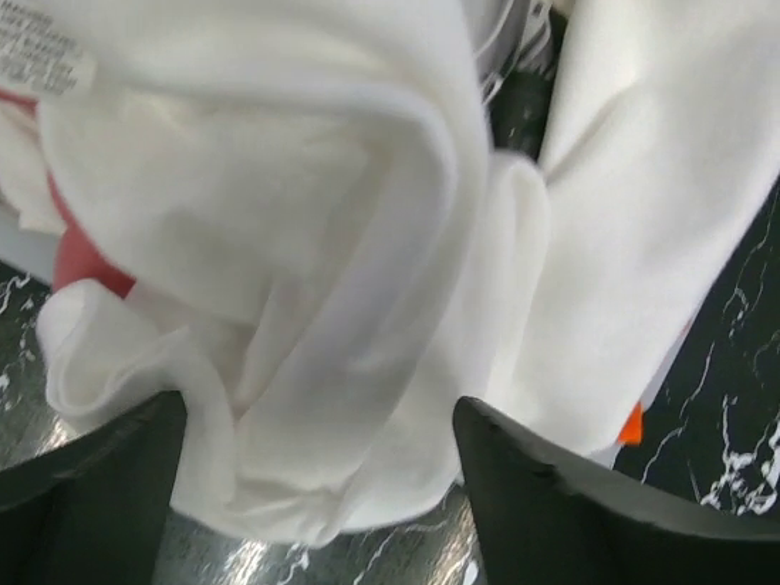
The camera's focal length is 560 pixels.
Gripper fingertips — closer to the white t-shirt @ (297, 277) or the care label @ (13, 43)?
the white t-shirt
